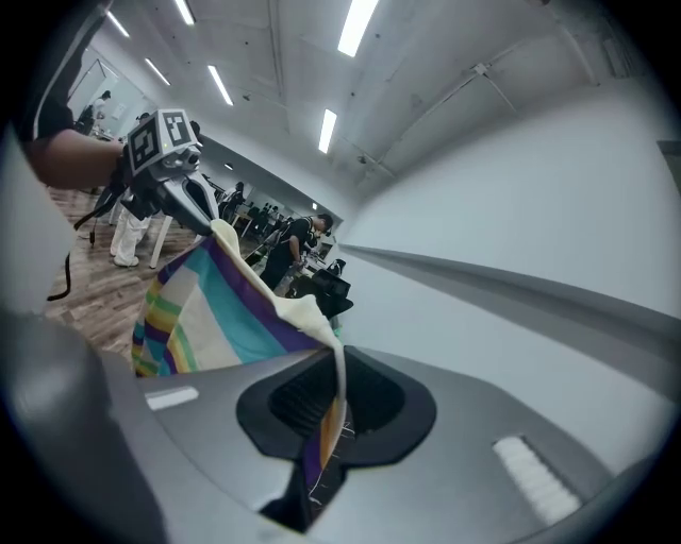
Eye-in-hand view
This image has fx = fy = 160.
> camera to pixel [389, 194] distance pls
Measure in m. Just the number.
2.54
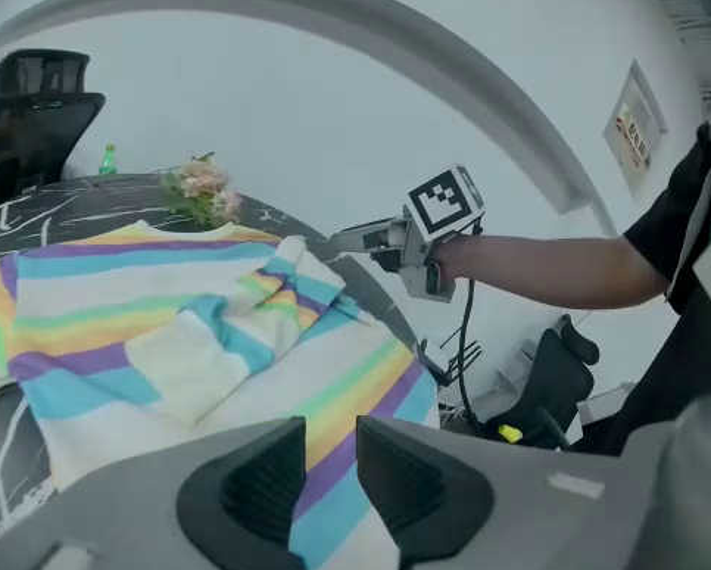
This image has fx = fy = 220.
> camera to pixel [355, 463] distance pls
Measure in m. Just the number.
0.16
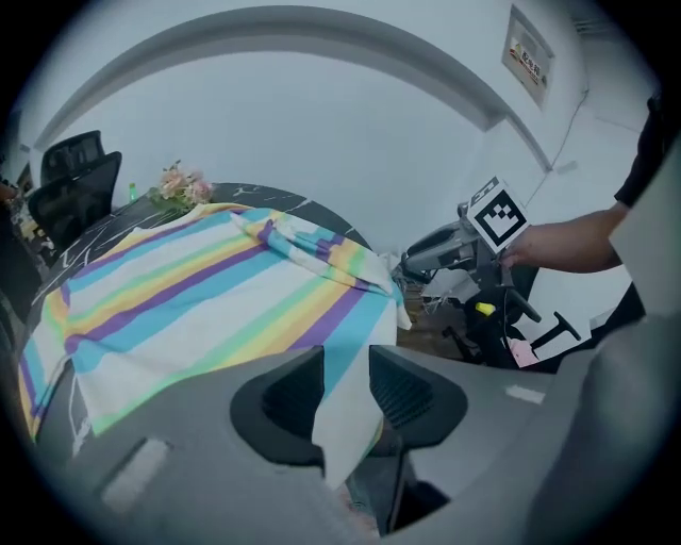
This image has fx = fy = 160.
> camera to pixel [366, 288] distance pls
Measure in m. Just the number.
0.24
